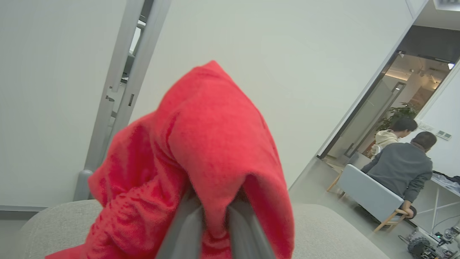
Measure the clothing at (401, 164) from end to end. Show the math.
True size ≈ 50.4 cm
Edges: (386, 187), (415, 146)
Size in the image = √((415 - 386)² + (187 - 146)²) = 50 px
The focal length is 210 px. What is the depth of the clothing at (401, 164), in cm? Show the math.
Distance = focal length × true size / size in the image = 210 × 50.4 / 50 = 211.7 cm
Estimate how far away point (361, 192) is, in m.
2.239
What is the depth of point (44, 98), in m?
0.489
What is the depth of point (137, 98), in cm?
58.4
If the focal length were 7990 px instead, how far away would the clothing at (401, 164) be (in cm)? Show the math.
Distance = focal length × true size / size in the image = 7990 × 50.4 / 50 = 8053.9 cm
